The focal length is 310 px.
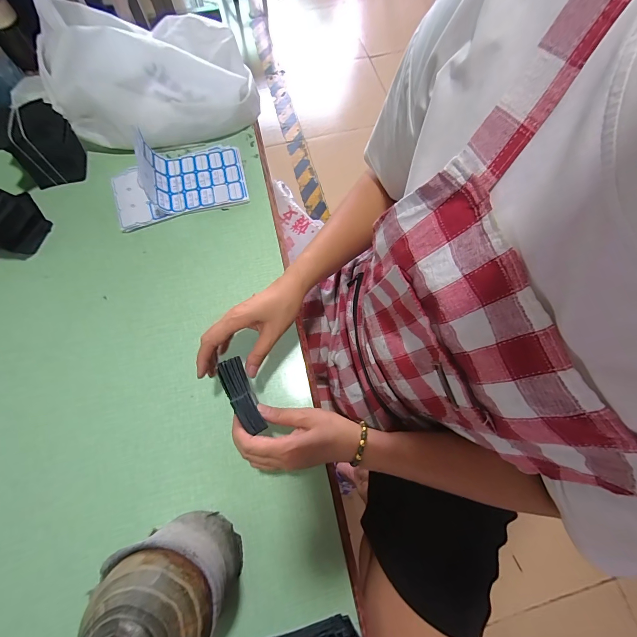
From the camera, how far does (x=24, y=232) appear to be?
47.4 cm

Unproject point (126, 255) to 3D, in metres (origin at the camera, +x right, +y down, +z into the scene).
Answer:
(-0.306, -0.101, 0.494)

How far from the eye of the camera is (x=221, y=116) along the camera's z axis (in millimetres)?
545

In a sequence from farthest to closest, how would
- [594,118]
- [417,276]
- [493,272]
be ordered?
[417,276], [493,272], [594,118]

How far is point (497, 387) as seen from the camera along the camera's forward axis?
0.219 m

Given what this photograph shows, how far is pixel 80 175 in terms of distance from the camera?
20.78 inches

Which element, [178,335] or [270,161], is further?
[270,161]

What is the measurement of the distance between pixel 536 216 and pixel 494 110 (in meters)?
0.069

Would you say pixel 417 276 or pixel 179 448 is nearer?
pixel 417 276

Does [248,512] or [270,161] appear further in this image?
[270,161]

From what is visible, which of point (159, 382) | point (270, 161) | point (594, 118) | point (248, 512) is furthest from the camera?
point (270, 161)

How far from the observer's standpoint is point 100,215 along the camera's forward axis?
53.4cm

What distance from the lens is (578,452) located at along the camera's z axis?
199mm

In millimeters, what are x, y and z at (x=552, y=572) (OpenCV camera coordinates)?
(750, 816, 994)

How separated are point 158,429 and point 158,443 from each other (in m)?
0.018

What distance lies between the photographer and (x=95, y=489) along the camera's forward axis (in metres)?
0.385

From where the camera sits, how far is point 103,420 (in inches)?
16.24

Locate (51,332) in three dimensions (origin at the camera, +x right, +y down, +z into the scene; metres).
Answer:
(-0.388, 0.020, 0.449)

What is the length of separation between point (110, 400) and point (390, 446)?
1.221 feet

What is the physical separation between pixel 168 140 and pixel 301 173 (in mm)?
1037

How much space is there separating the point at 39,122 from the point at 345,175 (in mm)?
1612

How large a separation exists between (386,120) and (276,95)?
5.511ft

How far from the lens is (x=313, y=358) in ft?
1.739
